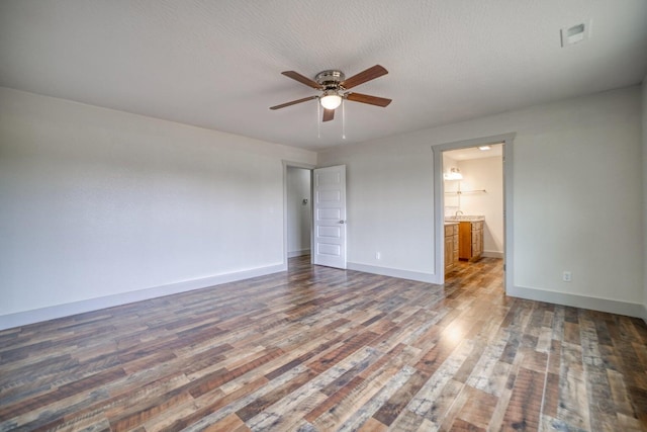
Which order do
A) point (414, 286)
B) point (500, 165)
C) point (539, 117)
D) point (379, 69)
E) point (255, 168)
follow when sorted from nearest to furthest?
1. point (379, 69)
2. point (539, 117)
3. point (414, 286)
4. point (255, 168)
5. point (500, 165)

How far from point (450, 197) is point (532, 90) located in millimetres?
4592

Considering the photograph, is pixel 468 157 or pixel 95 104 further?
pixel 468 157

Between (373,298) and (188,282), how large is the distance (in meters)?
2.82

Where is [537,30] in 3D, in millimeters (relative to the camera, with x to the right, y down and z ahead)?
(1602, -1386, 2086)

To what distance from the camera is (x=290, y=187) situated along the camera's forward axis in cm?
766

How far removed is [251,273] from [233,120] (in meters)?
2.66

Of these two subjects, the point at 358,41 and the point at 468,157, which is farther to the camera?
the point at 468,157

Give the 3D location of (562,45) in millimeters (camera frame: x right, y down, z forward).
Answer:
(1946, -1391, 2266)

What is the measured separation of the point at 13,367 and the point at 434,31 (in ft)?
13.8

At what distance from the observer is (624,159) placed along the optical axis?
315 cm

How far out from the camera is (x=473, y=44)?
7.36 ft

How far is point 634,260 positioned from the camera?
312 centimetres

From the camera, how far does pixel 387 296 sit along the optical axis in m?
3.90

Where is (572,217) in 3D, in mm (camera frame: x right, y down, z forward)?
(3079, 12, 3439)

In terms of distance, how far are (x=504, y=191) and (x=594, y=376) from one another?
2.48 metres

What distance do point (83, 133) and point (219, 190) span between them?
1.86 metres

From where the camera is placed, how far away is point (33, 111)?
10.3ft

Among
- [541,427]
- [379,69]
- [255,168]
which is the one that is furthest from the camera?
[255,168]

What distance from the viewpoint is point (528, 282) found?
3758 mm

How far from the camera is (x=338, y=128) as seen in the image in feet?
15.0

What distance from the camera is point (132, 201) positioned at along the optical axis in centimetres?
380

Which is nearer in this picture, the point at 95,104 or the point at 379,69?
the point at 379,69
